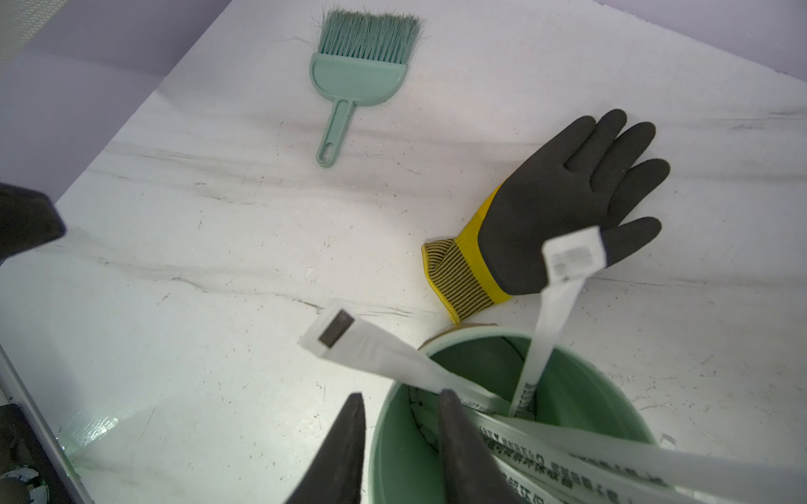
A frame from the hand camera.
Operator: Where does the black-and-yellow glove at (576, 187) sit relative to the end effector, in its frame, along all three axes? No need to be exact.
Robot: Right 0.16 m; up 0.02 m; forward 0.18 m
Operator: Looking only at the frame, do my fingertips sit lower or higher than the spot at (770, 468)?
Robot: Higher
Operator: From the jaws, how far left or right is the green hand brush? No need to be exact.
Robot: Left 0.05 m
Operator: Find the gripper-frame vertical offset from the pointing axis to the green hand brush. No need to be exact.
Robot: Up 0.11 m
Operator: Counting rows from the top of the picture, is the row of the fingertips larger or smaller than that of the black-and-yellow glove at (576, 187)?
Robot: Larger
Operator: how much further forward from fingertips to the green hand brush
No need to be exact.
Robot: 0.32 m
